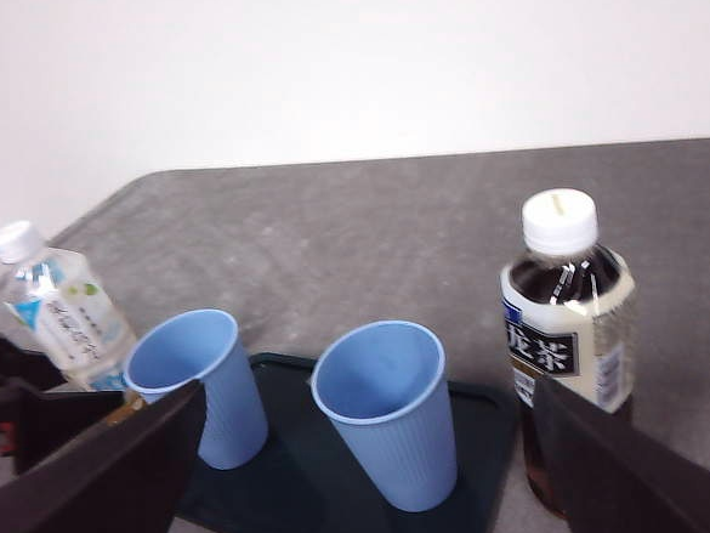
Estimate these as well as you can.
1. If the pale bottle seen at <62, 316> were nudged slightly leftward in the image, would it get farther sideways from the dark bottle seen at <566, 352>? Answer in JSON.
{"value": "yes"}
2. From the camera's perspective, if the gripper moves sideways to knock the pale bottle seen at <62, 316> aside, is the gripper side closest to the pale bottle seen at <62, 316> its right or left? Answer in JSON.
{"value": "left"}
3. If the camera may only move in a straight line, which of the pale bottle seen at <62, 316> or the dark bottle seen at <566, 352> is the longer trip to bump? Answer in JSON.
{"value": "the pale bottle"}
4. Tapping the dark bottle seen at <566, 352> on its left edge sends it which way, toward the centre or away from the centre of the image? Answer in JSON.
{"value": "away from the centre"}
